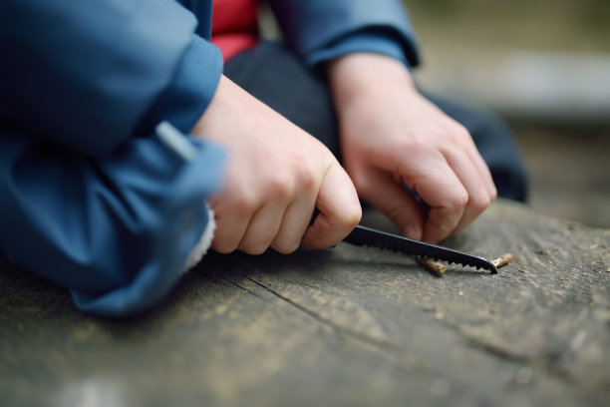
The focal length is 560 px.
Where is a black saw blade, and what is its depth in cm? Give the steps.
Location: (415, 248)
Edges: (349, 234), (496, 268)
Span in pixels = sqrt((496 - 349)^2 + (268 - 234)^2) = 151 px
Physical span: about 8.4 cm
Distance = focal length * physical span / span in pixels = 560 * 8.4 / 151 = 31.2 cm
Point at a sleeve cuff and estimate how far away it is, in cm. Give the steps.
Location: (360, 45)
Edges: (306, 57), (398, 43)
Span in pixels = sqrt((398 - 306)^2 + (57 - 43)^2) = 93 px
Physical span: about 6.6 cm
Distance = focal length * physical span / span in pixels = 560 * 6.6 / 93 = 39.7 cm
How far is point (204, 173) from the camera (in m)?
0.215
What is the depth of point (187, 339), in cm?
24.3
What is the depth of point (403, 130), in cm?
33.4
